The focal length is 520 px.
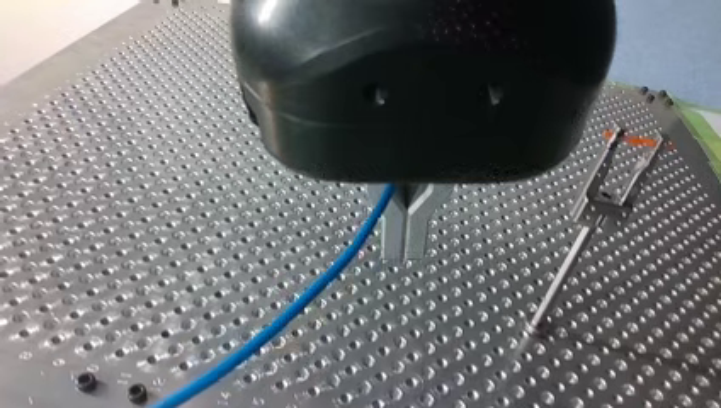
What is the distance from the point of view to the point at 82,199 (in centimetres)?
41.9

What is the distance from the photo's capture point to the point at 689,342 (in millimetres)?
400

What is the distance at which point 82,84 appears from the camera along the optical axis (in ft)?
1.838

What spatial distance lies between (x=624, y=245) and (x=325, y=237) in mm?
282

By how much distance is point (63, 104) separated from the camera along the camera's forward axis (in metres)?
0.524

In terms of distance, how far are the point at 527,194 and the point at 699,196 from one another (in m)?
0.216

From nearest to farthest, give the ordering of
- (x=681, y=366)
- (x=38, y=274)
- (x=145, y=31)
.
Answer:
(x=38, y=274) → (x=681, y=366) → (x=145, y=31)

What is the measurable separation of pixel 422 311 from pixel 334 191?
15.6 cm

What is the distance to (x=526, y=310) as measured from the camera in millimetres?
399

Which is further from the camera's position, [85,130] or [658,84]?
[658,84]

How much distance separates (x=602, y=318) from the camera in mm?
406

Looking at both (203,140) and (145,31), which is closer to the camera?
(203,140)

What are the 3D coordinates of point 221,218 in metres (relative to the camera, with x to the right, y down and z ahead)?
(-0.120, -0.001, 0.428)

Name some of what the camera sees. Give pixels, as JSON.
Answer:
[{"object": "blue cable", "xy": [298, 306]}]

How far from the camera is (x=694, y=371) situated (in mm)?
377

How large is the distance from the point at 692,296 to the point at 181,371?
41.6cm

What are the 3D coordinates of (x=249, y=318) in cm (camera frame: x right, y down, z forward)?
(-8.0, 6.7, 35.2)

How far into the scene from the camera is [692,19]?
92.1 centimetres
